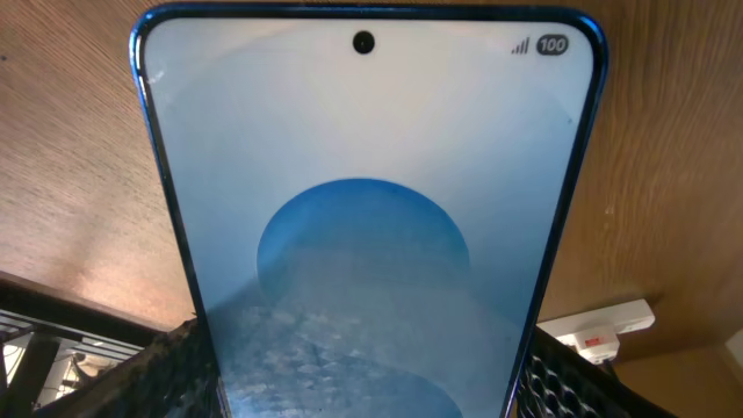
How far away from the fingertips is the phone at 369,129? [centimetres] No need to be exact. 6 centimetres, roughly.
